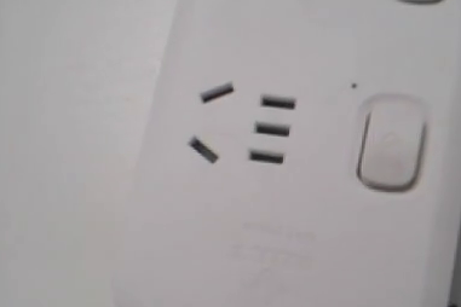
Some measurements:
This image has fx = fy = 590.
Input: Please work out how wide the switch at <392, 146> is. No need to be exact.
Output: 0.01 metres.
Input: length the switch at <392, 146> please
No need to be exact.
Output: 0.02 metres.
